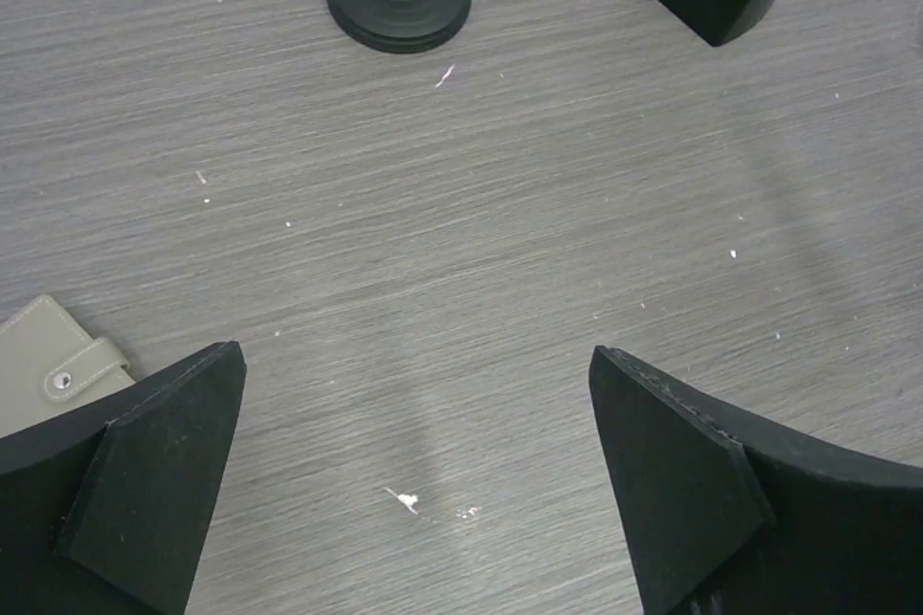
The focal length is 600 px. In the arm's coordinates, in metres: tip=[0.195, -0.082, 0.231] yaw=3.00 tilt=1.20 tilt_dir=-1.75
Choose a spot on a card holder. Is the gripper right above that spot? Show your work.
Card holder: at (32, 372)
Going straight down, the gripper lands at: (387, 433)
Offset right in the image ≈ -0.201 m
Offset up in the image ≈ 0.031 m
Image right, in the arm's axes = (cos(yaw), sin(yaw)) = (cos(3.00), sin(3.00)) = (-0.990, 0.141)
Image up, in the arm's axes = (-sin(yaw), cos(yaw)) = (-0.141, -0.990)
Move = offset right * image right + offset up * image up = -0.201 * (-0.990, 0.141) + 0.031 * (-0.141, -0.990) = (0.195, -0.059) m
New position = tip + move = (0.195, -0.082) + (0.195, -0.059) = (0.390, -0.141) m
Length of the move = sqrt(0.195^2 + (-0.059)^2) = 0.204 m
Lined up (within 0.02 m)? 0.204 >= 0.02, so no
